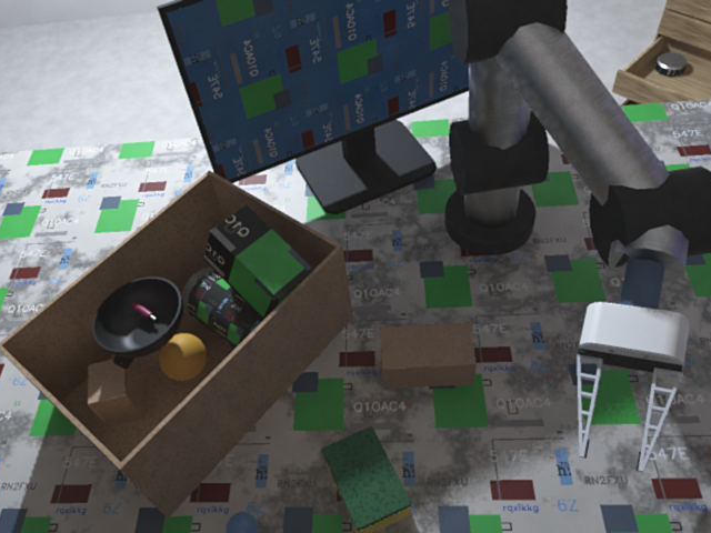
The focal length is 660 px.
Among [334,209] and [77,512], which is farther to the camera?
[334,209]

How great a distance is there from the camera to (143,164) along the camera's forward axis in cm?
125.4

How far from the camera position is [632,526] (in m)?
0.79

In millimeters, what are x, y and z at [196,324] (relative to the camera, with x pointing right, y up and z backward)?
(-248, -91, -1010)

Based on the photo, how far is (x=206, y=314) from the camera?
0.94 metres

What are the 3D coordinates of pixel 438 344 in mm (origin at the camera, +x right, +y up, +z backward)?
(111, -105, -894)

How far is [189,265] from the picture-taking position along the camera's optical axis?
1.04 m

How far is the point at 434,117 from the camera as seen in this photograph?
2.35 m

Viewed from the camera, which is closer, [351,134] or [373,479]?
[373,479]

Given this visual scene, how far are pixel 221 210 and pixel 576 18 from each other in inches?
83.43

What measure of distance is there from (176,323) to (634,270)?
0.56m

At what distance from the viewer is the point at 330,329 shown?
37.55 inches

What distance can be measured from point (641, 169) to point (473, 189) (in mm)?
232

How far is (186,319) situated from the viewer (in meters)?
1.02

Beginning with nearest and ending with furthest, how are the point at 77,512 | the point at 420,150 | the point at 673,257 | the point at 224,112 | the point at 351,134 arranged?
the point at 673,257
the point at 77,512
the point at 224,112
the point at 351,134
the point at 420,150

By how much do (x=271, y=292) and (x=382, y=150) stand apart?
1.603ft

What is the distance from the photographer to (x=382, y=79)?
1.07 meters
